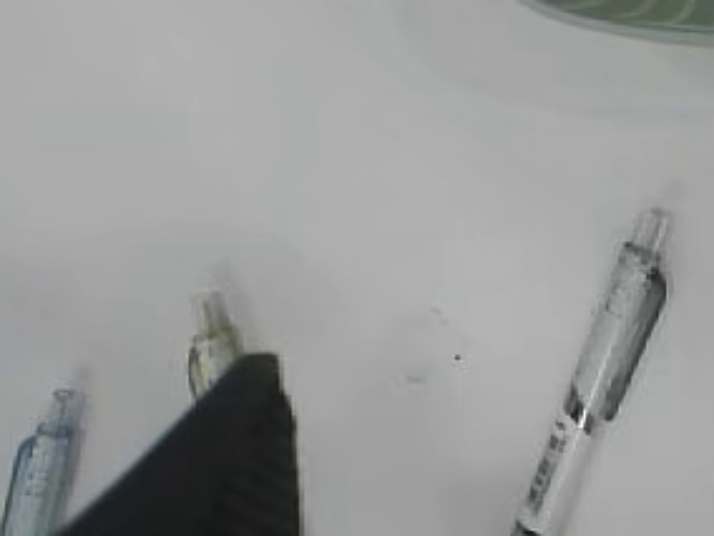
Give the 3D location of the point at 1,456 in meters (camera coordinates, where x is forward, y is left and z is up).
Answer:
(0.409, 0.108, -0.057)

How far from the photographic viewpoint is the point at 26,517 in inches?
15.75

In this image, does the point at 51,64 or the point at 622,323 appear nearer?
the point at 622,323

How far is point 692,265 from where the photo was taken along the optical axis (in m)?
0.333

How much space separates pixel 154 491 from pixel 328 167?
0.271 m

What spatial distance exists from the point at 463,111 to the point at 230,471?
0.259 metres

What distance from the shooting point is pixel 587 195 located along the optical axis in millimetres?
339

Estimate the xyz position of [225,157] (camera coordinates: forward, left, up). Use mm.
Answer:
(371, 39, 33)

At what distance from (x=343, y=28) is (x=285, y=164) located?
0.143 ft

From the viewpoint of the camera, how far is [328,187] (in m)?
0.363

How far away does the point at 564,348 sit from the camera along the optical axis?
34.8 centimetres

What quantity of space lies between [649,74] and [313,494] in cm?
15.8

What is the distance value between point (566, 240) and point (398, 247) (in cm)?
4.9

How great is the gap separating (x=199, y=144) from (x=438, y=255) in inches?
3.12

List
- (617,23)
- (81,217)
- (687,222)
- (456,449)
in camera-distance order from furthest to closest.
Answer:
(81,217)
(456,449)
(687,222)
(617,23)

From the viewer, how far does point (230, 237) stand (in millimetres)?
375

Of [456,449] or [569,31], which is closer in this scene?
[569,31]

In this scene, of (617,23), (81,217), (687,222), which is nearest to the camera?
(617,23)

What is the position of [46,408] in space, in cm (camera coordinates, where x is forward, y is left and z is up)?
(40.2, 9.4, -4.2)

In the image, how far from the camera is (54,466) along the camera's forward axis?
0.396m

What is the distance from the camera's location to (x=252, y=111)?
36.6 cm

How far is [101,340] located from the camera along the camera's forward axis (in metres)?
0.393

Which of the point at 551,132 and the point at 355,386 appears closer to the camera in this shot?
the point at 551,132
